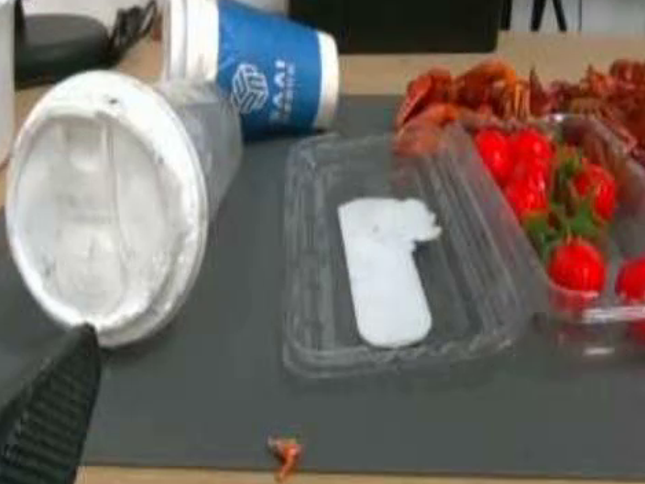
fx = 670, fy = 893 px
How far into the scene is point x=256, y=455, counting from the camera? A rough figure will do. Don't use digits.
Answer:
Twenty-five centimetres
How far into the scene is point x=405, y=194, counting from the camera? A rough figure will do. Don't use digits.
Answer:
Forty-one centimetres
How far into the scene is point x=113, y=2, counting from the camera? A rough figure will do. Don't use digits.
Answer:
Eighty-one centimetres
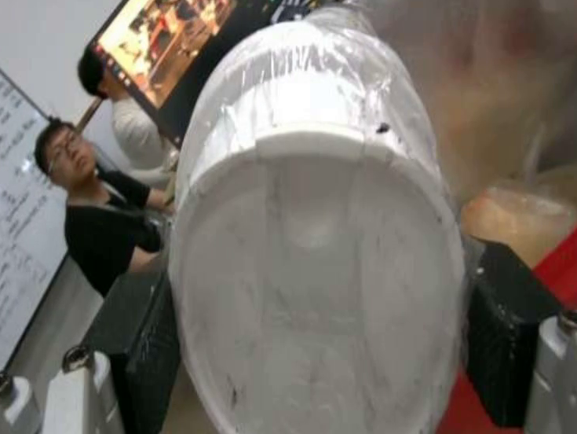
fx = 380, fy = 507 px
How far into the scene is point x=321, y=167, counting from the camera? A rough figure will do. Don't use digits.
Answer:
Ten centimetres
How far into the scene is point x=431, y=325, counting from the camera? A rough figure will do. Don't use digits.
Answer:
Ten centimetres
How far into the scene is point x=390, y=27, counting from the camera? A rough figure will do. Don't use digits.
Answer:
Thirty-three centimetres
